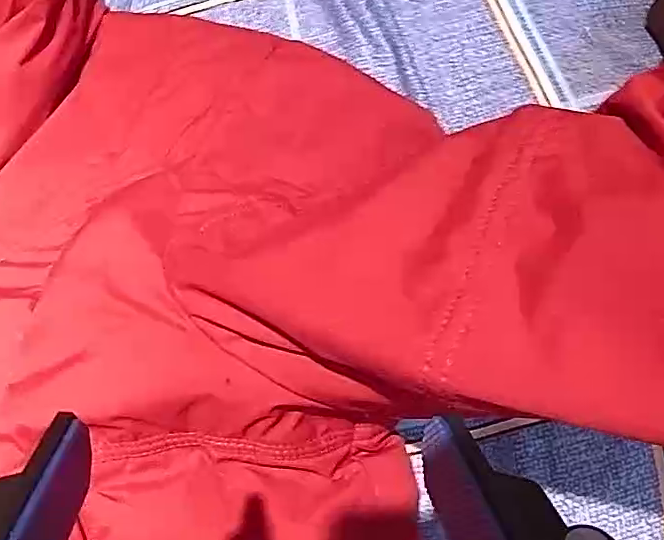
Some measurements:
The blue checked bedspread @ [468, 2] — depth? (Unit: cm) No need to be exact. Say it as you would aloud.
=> Thirty-seven centimetres.
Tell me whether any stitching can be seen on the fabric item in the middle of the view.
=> Yes, lines of stitching are visible on it.
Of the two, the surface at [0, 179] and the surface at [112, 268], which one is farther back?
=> The surface at [0, 179].
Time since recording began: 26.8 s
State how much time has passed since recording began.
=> 26.8 s
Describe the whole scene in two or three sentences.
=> A red garment, which looks like a jacket, is spread out over a blue cloth with pale stripes. One sleeve stretches toward the right, and the fabric is creased in bright light. Two dark gripper fingers show at the bottom of the view.
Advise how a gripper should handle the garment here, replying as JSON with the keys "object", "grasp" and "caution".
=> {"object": "red garment", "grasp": "pinch a raised fold or the edge of the hem between the fingers", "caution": "lift slowly and avoid gripping the cloth underneath"}
